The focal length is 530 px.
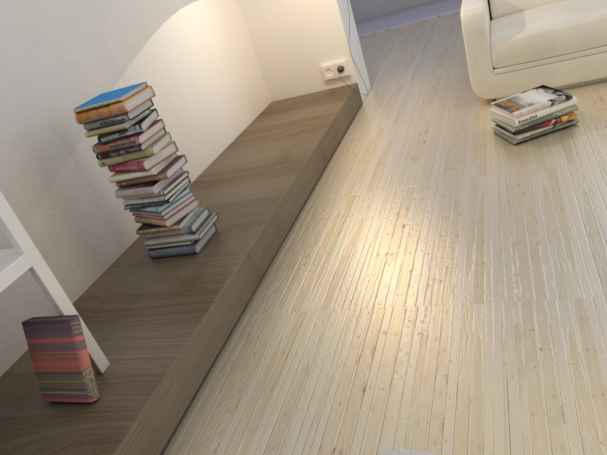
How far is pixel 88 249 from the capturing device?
227 centimetres

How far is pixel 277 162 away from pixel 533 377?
1850 mm

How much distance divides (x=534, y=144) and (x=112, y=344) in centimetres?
205

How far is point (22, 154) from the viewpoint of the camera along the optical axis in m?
2.02

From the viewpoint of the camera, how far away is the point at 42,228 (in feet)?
6.78

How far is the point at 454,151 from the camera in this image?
8.89ft

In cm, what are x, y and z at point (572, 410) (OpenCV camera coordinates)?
(64, 44, 125)

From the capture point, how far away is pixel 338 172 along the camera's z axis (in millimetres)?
2940

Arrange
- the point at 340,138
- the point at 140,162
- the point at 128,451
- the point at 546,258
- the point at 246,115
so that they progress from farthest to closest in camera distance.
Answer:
the point at 246,115, the point at 340,138, the point at 140,162, the point at 546,258, the point at 128,451

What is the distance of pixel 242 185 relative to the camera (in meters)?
2.75

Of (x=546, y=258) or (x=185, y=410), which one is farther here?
(x=546, y=258)

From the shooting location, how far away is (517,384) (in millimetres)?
1364

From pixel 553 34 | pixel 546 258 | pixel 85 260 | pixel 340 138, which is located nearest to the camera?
pixel 546 258

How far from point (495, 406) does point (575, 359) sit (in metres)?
0.26

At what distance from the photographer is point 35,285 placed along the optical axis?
2010 mm

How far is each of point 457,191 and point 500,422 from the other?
125 centimetres

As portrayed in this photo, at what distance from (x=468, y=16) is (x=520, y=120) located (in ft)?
2.60

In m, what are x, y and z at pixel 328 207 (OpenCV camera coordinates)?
(0.12, -0.10, 2.60)

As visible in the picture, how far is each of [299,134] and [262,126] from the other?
0.50 m

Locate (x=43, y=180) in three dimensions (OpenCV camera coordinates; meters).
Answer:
(-1.03, -0.19, 2.09)

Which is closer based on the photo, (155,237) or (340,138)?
(155,237)

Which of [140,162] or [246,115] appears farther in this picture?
[246,115]

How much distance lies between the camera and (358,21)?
7.18 meters
